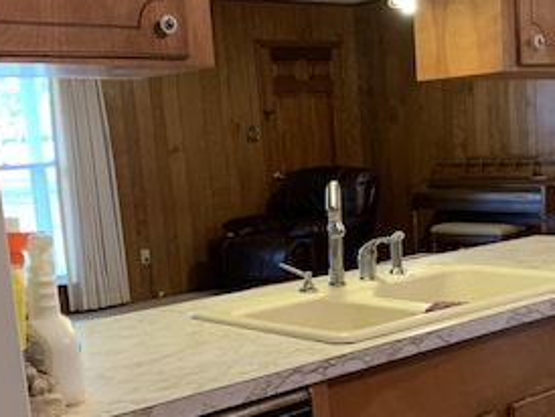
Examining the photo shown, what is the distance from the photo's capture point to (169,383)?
5.03 feet

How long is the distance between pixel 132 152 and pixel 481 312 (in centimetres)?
560

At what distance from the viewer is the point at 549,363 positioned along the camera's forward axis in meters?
2.00

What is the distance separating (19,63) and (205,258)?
6054 millimetres

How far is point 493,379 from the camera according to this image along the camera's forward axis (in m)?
1.89

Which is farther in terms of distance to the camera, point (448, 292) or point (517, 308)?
point (448, 292)

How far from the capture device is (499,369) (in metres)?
1.90

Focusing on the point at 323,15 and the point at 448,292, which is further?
the point at 323,15

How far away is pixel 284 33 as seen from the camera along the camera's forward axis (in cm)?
811

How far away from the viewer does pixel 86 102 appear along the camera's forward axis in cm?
691

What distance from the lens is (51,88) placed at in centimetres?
681

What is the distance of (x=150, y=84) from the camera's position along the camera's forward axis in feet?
24.2

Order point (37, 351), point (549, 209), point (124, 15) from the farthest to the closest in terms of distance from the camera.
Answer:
point (549, 209), point (124, 15), point (37, 351)

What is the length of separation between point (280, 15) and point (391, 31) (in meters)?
0.97

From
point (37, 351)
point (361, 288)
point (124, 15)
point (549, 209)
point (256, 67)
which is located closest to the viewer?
point (37, 351)

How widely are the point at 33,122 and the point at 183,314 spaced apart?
16.4ft

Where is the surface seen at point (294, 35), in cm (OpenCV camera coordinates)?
(16, -144, 818)

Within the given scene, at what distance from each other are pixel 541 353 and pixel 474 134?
19.8 ft

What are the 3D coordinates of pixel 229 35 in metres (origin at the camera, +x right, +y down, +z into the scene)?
(-0.36, -1.35, 7.75)

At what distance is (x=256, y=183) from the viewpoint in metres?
7.95

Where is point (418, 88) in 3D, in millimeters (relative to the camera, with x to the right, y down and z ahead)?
(1205, -1026, 8175)

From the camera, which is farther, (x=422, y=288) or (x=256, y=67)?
(x=256, y=67)

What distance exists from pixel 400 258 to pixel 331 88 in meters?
6.14
